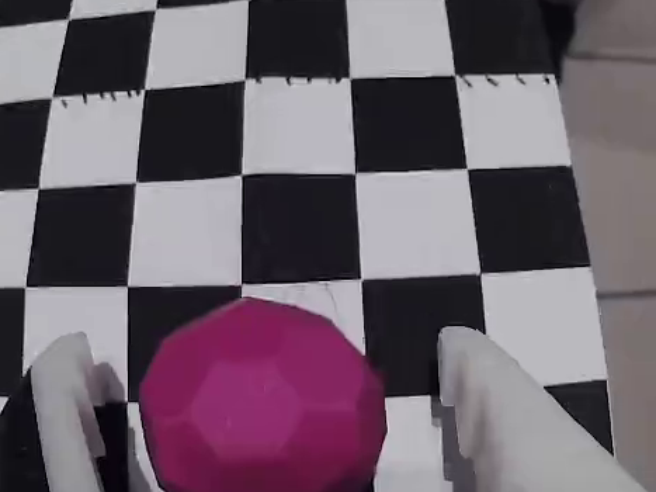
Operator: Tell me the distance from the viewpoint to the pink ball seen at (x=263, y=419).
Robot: 8.9cm
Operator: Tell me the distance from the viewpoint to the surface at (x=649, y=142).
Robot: 86.9cm
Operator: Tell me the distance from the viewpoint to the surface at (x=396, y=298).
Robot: 12.7cm
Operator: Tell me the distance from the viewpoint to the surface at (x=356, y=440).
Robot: 9.3cm
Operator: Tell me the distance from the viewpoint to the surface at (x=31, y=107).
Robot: 14.2cm
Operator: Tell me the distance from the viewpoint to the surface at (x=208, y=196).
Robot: 13.4cm
